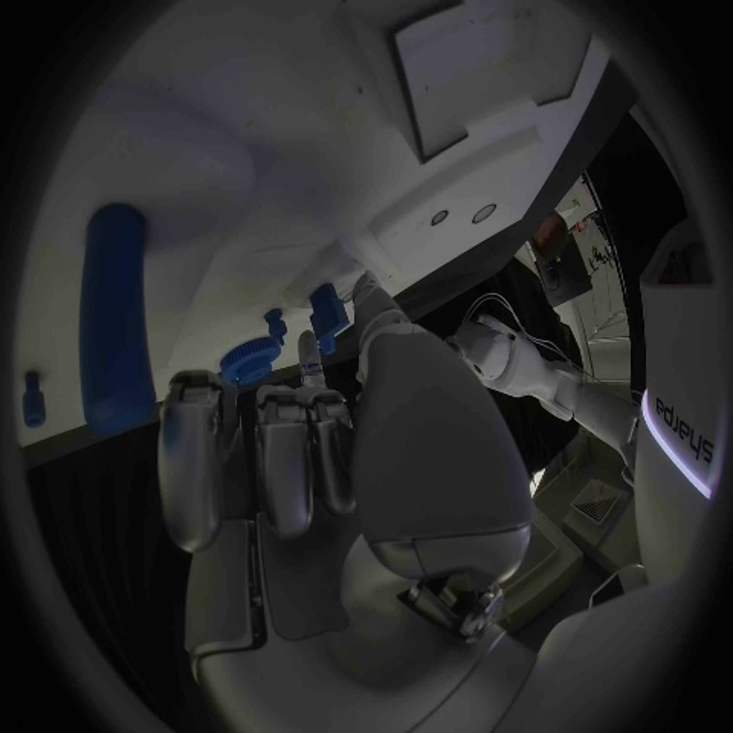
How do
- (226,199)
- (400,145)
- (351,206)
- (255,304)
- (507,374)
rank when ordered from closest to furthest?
(226,199) < (400,145) < (351,206) < (255,304) < (507,374)

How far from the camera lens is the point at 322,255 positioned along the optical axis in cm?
11.8

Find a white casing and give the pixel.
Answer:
(683, 435)

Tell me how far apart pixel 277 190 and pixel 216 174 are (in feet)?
0.106

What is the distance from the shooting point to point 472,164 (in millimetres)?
82

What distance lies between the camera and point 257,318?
0.144 meters

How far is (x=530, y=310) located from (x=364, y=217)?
59.06 inches

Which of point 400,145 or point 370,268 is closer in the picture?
point 400,145

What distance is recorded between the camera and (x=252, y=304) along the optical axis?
124 millimetres

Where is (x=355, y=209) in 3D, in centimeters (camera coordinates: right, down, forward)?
(-0.3, -6.4, 9.3)

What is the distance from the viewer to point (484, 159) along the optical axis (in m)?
0.078

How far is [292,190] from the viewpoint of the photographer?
0.065 metres

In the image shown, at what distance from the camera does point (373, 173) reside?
2.93 inches

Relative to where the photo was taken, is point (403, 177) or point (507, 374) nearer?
point (403, 177)

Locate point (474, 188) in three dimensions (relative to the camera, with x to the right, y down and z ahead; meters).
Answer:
(0.073, -0.092, 0.102)

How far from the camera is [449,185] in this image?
0.309 ft

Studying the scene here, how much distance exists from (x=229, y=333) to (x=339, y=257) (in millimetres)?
97

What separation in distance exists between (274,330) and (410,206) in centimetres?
11.5
